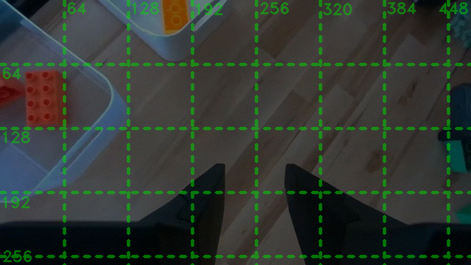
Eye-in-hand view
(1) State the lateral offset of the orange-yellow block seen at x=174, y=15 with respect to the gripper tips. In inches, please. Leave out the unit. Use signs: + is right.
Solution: -3.5
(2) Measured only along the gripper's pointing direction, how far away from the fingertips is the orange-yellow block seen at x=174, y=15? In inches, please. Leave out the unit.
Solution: 9.0
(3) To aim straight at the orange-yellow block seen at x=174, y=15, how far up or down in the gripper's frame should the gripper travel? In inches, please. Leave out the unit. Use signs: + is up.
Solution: 3.7
